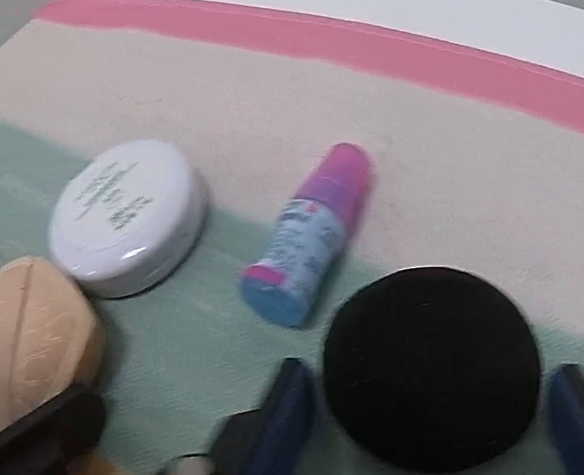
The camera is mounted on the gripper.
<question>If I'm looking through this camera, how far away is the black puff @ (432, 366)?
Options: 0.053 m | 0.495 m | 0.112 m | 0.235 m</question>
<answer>0.112 m</answer>
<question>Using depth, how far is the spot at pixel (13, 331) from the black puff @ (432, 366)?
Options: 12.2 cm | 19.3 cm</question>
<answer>12.2 cm</answer>
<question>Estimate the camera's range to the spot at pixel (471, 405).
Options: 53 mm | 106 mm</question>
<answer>106 mm</answer>
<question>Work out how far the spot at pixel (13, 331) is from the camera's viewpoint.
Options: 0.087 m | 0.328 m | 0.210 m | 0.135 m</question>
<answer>0.135 m</answer>
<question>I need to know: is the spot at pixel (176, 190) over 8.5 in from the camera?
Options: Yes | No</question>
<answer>No</answer>
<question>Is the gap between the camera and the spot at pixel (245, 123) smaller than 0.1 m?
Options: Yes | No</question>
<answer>No</answer>
